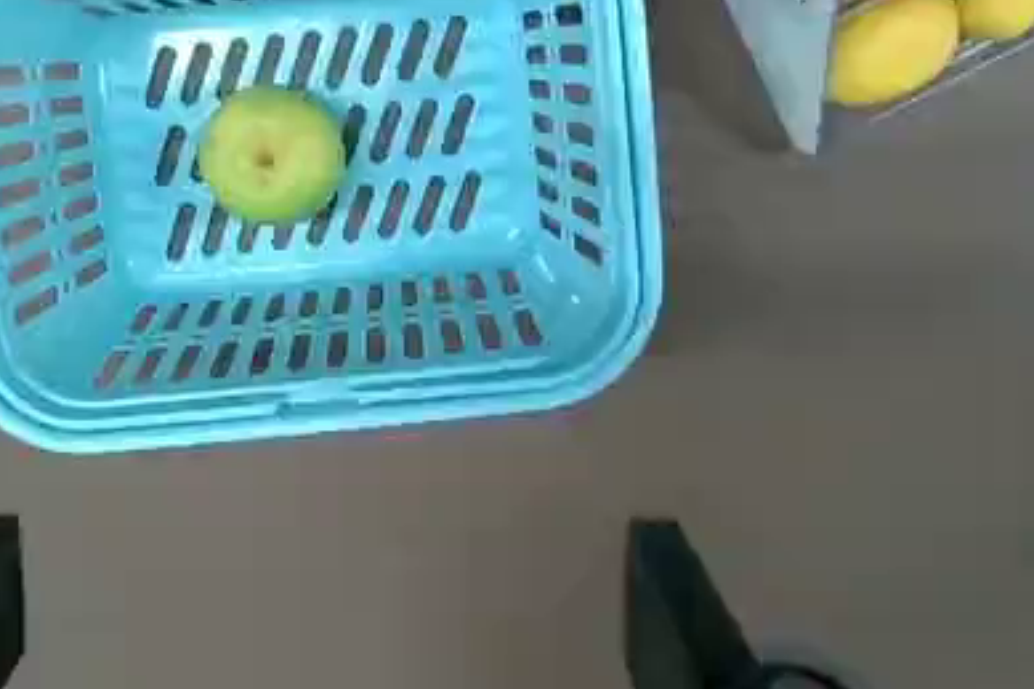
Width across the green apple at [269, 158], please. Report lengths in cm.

7.9 centimeters.

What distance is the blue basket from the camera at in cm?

60.9 centimeters.

